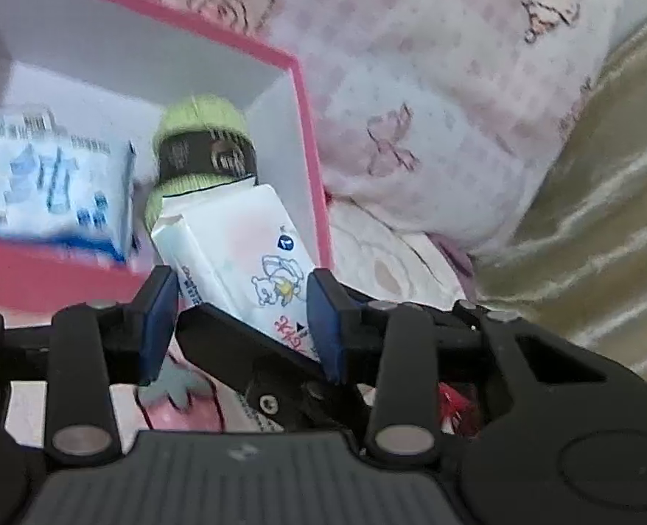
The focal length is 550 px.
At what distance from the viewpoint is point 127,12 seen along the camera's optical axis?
1.121 feet

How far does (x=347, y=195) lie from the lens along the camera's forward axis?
55.2 cm

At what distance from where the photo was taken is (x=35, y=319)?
0.320 meters

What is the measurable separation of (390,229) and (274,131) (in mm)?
207

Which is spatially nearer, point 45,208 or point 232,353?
point 232,353

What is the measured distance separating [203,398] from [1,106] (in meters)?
0.263

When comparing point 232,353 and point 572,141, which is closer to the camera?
point 232,353

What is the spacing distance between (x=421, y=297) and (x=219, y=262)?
0.446 metres

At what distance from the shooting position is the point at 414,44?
0.470 meters

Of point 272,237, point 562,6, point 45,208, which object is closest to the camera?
point 272,237

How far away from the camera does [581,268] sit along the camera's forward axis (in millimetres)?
889

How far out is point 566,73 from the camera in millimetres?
535

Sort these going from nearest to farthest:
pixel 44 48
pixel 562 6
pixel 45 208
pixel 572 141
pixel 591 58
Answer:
pixel 45 208, pixel 44 48, pixel 562 6, pixel 591 58, pixel 572 141

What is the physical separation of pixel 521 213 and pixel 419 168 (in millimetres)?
195

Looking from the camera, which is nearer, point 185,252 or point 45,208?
point 185,252

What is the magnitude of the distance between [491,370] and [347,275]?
0.432 m

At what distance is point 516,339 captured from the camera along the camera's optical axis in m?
0.094

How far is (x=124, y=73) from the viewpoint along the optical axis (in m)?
0.402

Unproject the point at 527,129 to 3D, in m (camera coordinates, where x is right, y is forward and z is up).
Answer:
(0.227, 0.561, 0.135)

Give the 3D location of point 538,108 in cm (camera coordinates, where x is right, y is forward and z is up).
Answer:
(23.6, 54.7, 15.4)

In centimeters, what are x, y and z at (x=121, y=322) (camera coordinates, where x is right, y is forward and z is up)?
(-3.9, 10.3, -1.3)

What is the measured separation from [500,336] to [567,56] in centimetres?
53.7

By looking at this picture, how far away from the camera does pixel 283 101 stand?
1.413ft
